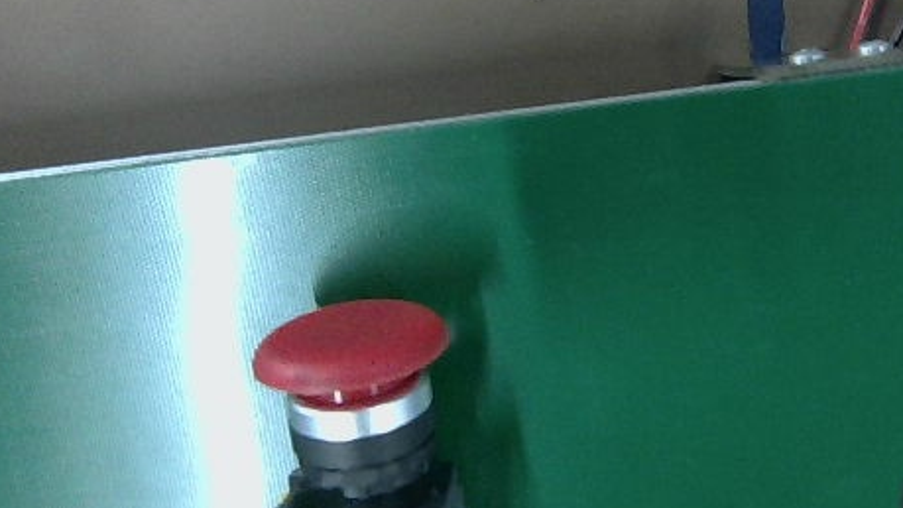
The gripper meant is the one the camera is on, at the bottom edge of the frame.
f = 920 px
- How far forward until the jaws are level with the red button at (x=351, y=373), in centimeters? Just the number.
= 2.2
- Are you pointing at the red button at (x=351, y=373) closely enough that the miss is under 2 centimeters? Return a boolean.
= false
